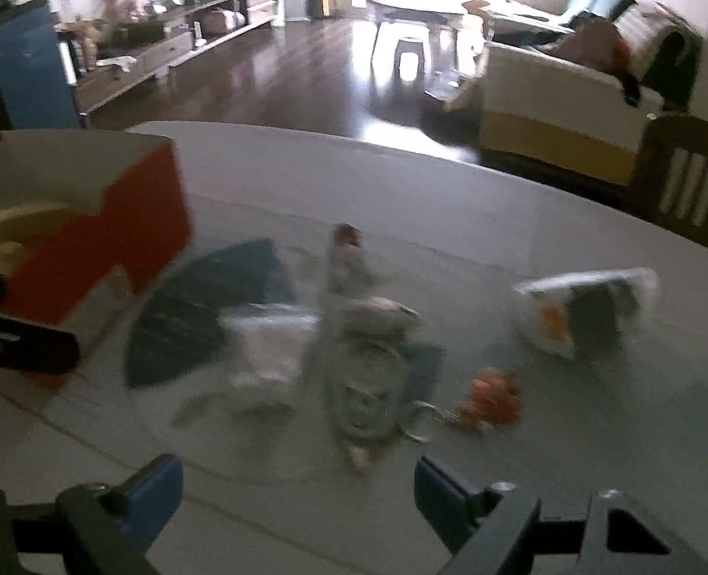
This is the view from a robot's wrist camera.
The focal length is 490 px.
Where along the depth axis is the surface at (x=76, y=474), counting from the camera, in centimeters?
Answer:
~26.7cm
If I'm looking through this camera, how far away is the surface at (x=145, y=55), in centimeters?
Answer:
~250.8cm
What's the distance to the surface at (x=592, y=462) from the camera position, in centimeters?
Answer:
~29.1cm
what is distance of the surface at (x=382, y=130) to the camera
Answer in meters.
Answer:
~2.384m
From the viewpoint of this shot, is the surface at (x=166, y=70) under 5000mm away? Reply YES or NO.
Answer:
YES
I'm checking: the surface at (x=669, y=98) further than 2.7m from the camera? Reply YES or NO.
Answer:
NO
